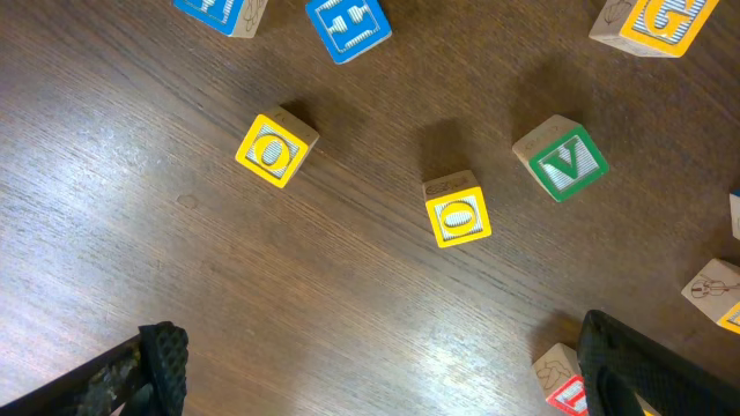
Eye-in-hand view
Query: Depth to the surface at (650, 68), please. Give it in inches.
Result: 7.7in
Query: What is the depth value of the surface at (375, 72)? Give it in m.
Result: 0.206m
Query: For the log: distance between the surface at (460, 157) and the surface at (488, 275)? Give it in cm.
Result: 8.5cm
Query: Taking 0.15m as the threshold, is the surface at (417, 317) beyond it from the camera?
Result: yep
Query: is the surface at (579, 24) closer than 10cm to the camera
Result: nope
